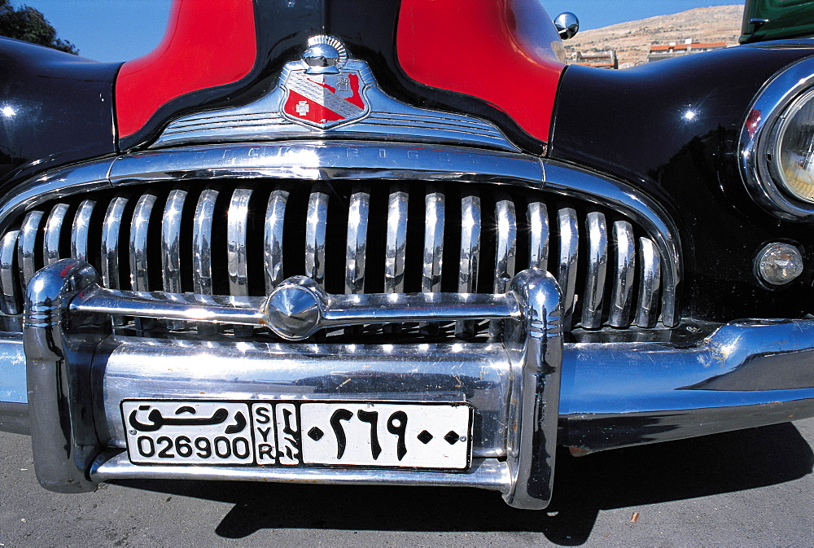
What's the distance between the grille center chrome bar located at x=298, y=307 and the vertical grille bar located at x=468, y=256?
Answer: 0.29 metres
From where this photo was taken, how far away is the vertical grille bar located at x=468, y=256?
Answer: 1.35 metres
Find the distance between the license plate located at x=297, y=434 and the camera.
Answer: 1.26 metres
